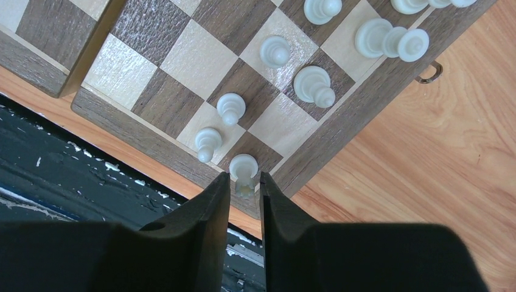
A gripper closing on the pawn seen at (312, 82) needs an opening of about 1.9 cm.
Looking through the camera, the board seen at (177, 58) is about 13.6 cm away.
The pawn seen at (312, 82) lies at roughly 13.7 cm from the camera.
